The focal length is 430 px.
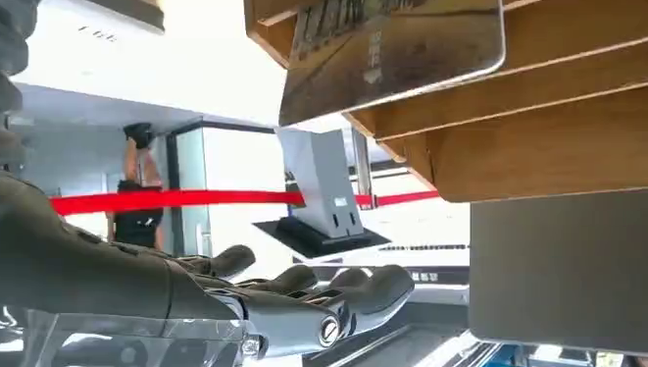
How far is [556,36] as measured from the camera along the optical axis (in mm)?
129

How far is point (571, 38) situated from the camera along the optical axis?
0.126 metres

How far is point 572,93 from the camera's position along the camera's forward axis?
0.486 ft

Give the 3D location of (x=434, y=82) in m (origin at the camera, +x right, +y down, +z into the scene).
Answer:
(0.022, -0.020, 0.084)

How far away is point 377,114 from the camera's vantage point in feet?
0.636

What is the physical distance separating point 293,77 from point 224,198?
4.253 ft

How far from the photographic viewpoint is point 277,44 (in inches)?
5.47

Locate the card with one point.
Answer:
[394, 22]

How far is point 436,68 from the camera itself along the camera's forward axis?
8.5 cm

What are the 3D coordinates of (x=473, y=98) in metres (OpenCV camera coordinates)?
(0.060, -0.034, 0.171)

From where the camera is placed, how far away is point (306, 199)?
5.755 ft

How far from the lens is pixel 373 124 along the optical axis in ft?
0.632
